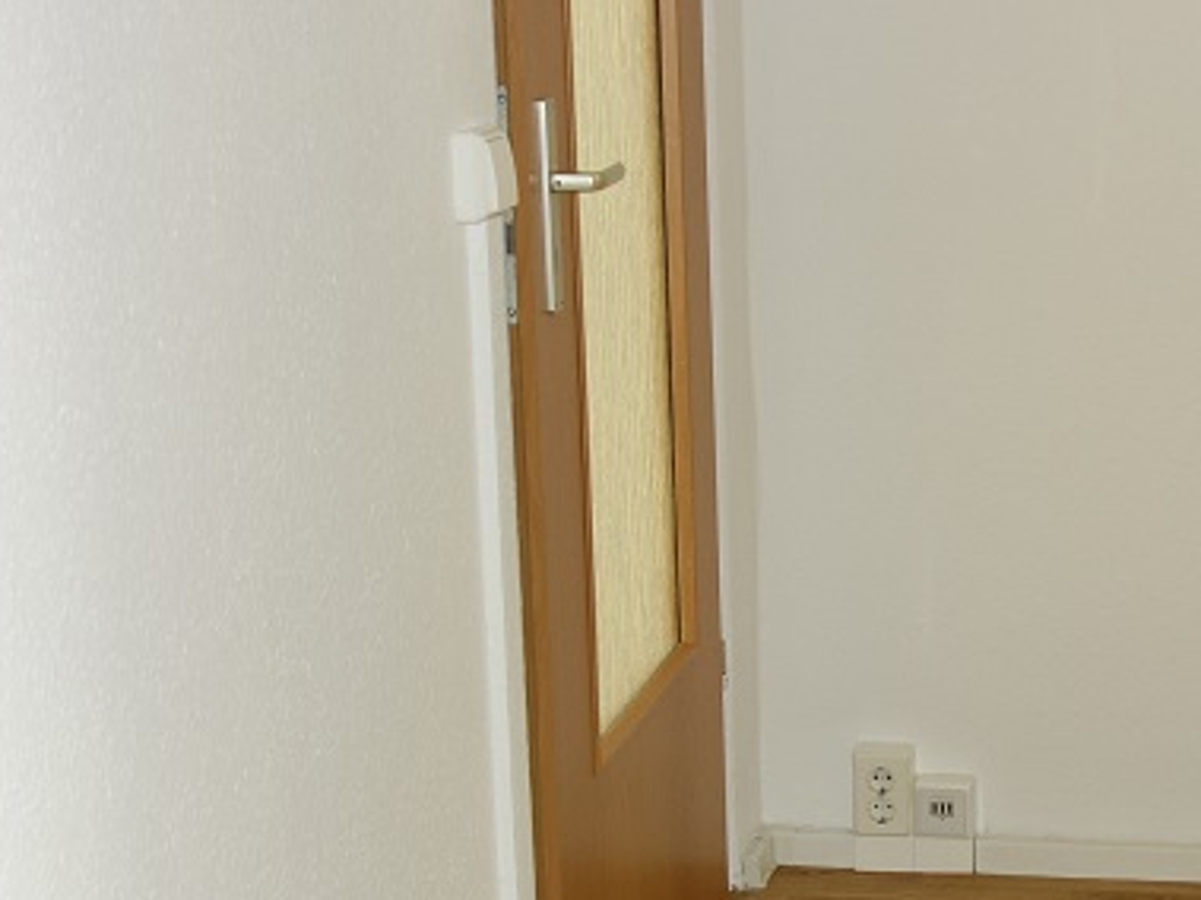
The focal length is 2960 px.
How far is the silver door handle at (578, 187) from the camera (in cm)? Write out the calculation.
Edges: (543, 100), (552, 313)
Real size ~ 21.9 cm
Apparent size = sqrt((552 - 543)**2 + (313 - 100)**2) = 213 px
Depth = focal length * real size / apparent size = 2960 * 21.9 / 213 = 304.3 cm
